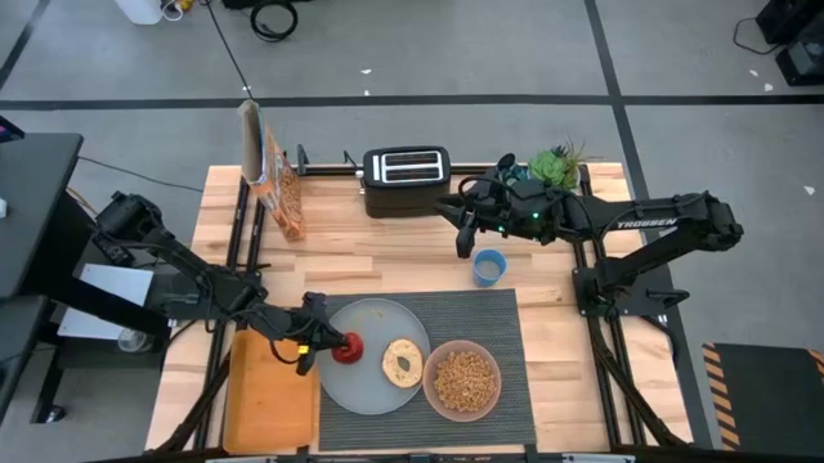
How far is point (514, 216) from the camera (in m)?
0.70
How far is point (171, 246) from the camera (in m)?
0.72
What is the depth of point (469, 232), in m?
0.69
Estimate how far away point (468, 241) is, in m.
0.68
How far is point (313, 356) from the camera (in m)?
0.80
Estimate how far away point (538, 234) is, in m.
0.69
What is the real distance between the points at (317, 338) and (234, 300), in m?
0.18
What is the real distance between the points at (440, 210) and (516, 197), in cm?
16.7
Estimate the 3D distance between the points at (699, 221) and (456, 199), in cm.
39.5
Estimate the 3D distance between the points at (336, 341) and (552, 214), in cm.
51.3
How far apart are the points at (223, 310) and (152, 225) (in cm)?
20.4
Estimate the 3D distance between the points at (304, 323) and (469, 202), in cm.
40.0
